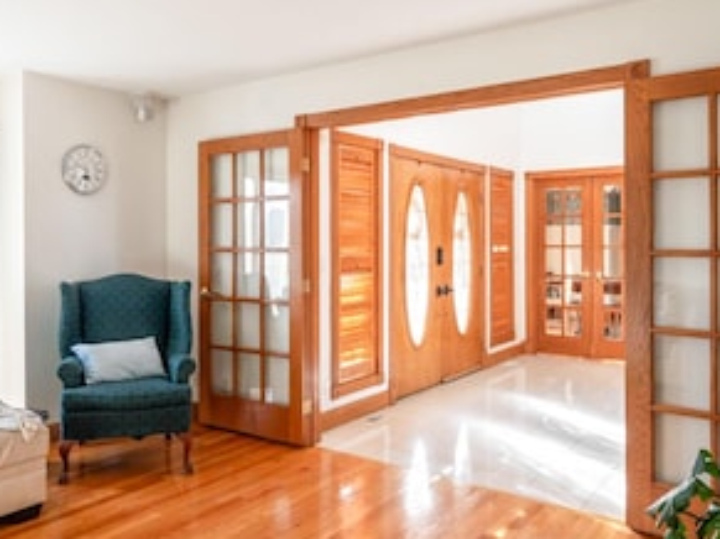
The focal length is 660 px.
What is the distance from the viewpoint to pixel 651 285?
323 centimetres

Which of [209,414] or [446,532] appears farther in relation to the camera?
[209,414]

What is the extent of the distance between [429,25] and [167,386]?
240 cm

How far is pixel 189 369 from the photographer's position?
3.77 metres

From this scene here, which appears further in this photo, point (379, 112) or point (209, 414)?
point (209, 414)

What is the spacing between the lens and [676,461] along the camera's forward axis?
10.6ft

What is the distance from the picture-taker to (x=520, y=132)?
25.5ft

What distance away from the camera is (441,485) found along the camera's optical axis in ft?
12.2

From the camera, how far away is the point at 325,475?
12.5 ft

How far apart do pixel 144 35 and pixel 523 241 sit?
17.9ft

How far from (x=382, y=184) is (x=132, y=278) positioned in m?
2.11

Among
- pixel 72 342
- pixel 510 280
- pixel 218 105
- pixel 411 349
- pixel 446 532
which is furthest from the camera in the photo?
pixel 510 280

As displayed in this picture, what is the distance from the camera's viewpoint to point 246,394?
464cm

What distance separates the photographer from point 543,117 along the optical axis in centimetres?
774

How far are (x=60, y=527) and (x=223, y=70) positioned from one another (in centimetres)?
282

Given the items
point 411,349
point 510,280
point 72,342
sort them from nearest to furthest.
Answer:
point 72,342 < point 411,349 < point 510,280

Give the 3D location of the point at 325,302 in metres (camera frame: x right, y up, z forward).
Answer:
(-0.28, -0.23, 4.63)

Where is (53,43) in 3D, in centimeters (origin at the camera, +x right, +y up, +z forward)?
(-171, 125, 340)

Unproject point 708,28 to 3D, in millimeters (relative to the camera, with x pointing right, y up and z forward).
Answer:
(1462, 1046, 3085)

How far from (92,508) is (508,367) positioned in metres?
4.89

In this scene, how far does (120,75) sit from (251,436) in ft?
8.46

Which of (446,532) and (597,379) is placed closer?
(446,532)

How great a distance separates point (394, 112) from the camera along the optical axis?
392 cm
